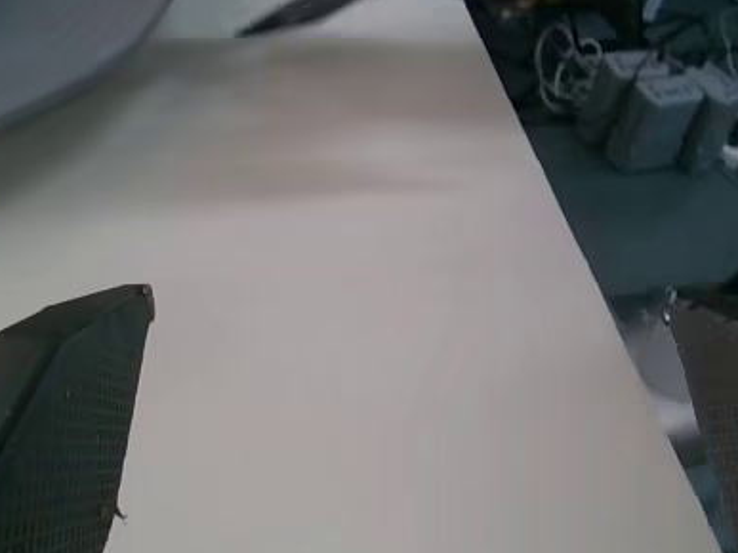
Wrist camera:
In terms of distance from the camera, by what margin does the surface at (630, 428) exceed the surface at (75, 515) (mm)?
175 mm
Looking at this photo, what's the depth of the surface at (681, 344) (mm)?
100 mm
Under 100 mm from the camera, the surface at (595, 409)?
no
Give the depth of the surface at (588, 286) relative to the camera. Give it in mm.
288 mm
